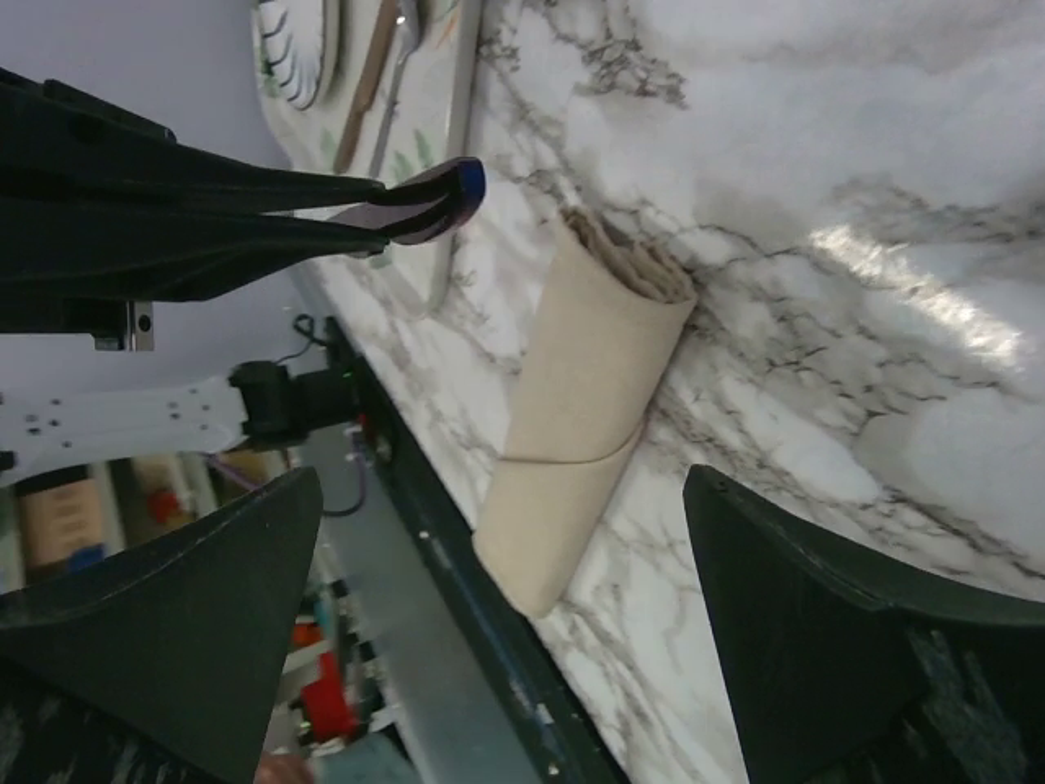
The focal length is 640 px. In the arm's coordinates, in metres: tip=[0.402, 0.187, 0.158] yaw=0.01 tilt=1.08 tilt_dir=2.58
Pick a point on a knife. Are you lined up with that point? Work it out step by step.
Knife: at (382, 36)
Spot straight below the gripper: (852, 368)
Offset right in the image ≈ -0.357 m
Offset up in the image ≈ 0.142 m
Image right, in the arm's axes = (cos(yaw), sin(yaw)) = (cos(0.01), sin(0.01)) = (1.000, 0.010)
Image up, in the arm's axes = (-sin(yaw), cos(yaw)) = (-0.010, 1.000)
Move = offset right * image right + offset up * image up = -0.357 * (1.000, 0.010) + 0.142 * (-0.010, 1.000) = (-0.358, 0.138) m
Goal = tip + move = (0.402, 0.187) + (-0.358, 0.138) = (0.044, 0.325) m
Distance to move = sqrt((-0.358)^2 + 0.138^2) = 0.384 m
Lined up (within 0.02 m)? 0.384 >= 0.02, so no
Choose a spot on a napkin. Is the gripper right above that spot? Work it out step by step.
Napkin: at (618, 301)
Spot straight below the gripper: (852, 368)
Offset right in the image ≈ -0.084 m
Offset up in the image ≈ 0.012 m
Image right, in the arm's axes = (cos(yaw), sin(yaw)) = (cos(0.01), sin(0.01)) = (1.000, 0.010)
Image up, in the arm's axes = (-sin(yaw), cos(yaw)) = (-0.010, 1.000)
Move = offset right * image right + offset up * image up = -0.084 * (1.000, 0.010) + 0.012 * (-0.010, 1.000) = (-0.084, 0.011) m
Goal = tip + move = (0.402, 0.187) + (-0.084, 0.011) = (0.318, 0.198) m
Distance to move = sqrt((-0.084)^2 + 0.011^2) = 0.085 m
Lined up (within 0.02 m)? 0.085 >= 0.02, so no
